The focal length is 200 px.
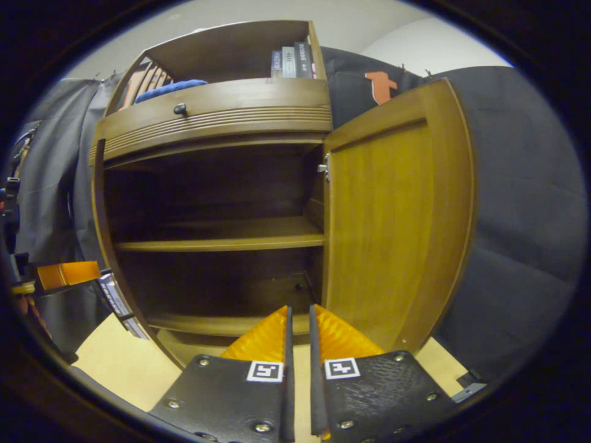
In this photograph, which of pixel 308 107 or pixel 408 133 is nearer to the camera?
pixel 408 133

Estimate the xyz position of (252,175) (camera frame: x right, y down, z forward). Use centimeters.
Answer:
(-13.0, -16.0, 58.0)

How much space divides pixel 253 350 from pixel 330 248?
0.288 m

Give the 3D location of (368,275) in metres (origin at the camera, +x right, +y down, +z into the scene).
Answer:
(0.091, 0.077, 0.227)

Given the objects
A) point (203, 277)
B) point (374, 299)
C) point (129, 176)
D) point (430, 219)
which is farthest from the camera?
point (203, 277)

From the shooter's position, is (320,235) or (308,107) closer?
(308,107)

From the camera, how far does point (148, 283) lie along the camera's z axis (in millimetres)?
457

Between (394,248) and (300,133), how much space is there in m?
0.260

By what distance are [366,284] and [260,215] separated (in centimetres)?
44.3

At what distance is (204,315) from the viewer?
449 millimetres

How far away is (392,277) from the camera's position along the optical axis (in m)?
0.175

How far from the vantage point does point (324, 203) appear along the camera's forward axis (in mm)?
370

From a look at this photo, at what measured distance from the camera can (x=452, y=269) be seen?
100 mm

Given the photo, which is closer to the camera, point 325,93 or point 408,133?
point 408,133

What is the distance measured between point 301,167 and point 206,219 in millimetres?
346

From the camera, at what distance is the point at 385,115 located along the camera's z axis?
153 mm

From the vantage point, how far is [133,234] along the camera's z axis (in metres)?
0.406

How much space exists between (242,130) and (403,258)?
1.019 feet

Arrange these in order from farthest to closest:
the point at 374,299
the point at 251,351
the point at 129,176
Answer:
1. the point at 129,176
2. the point at 374,299
3. the point at 251,351

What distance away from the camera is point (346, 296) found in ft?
0.964

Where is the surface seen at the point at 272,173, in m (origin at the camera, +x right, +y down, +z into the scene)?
(-0.070, -0.168, 0.585)

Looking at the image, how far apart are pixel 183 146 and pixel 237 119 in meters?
0.112

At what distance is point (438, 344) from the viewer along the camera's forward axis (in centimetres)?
34.1
